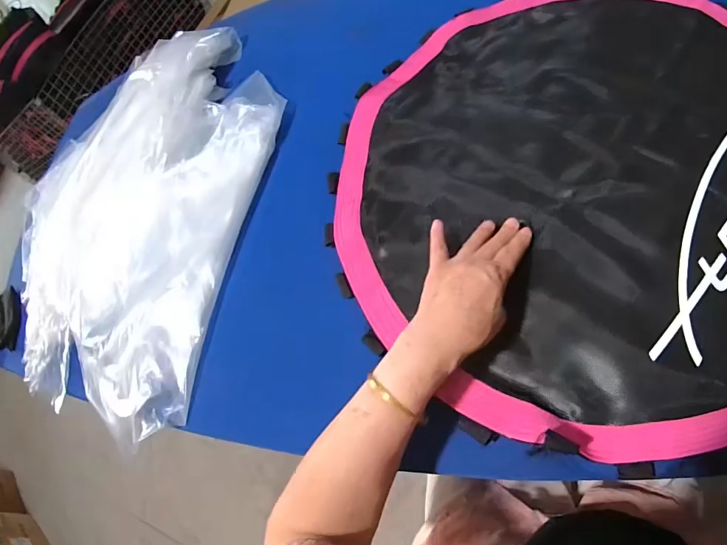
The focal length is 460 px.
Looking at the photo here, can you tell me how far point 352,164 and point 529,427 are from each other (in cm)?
42.2

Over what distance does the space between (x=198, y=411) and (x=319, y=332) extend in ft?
0.745

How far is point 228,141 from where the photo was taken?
73.3 cm

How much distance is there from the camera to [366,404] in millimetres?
379

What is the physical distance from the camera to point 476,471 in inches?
16.24

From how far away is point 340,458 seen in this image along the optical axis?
1.182ft

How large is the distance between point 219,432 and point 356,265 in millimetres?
301

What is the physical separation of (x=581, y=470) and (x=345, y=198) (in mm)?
436

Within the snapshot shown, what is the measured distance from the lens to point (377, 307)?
0.512 meters

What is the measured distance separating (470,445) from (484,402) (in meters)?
0.047

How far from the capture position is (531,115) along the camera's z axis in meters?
0.552

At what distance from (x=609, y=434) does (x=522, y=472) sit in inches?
3.62

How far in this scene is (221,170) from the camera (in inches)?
27.82

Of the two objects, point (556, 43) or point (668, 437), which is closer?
point (668, 437)

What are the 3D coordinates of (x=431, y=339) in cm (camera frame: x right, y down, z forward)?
(5.8, 5.7, 38.7)

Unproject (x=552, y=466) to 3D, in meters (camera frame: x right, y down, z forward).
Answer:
(0.167, 0.182, 0.367)

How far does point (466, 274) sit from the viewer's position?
0.422m

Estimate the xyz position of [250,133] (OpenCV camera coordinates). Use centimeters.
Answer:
(-19.9, -22.8, 72.7)

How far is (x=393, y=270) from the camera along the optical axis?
52.9 centimetres
